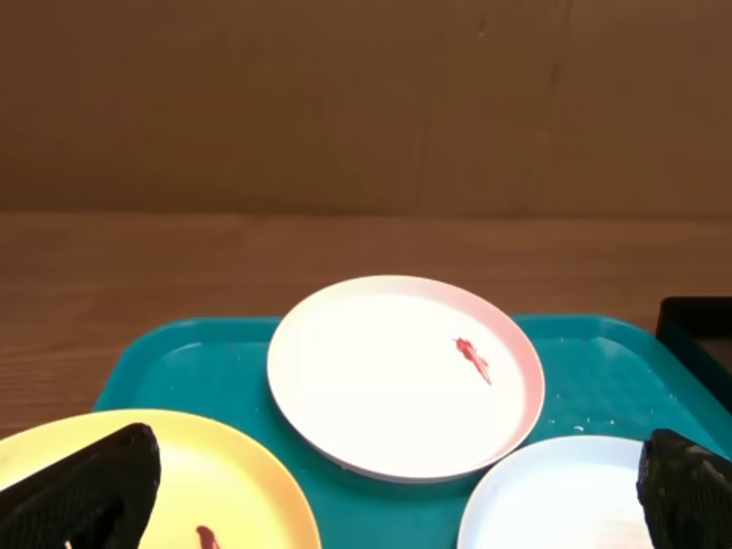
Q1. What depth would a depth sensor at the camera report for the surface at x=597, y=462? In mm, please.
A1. 282 mm

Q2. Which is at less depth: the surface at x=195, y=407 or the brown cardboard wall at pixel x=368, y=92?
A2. The surface at x=195, y=407

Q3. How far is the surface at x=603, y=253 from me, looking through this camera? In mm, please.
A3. 563 mm

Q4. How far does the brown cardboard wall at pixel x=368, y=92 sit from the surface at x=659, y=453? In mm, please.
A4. 526 mm

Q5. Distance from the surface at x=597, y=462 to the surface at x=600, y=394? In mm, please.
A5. 78 mm

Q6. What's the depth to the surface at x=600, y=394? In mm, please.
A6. 348 mm

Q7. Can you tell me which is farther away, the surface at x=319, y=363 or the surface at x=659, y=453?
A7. The surface at x=319, y=363

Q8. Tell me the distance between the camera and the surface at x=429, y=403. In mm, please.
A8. 329 mm

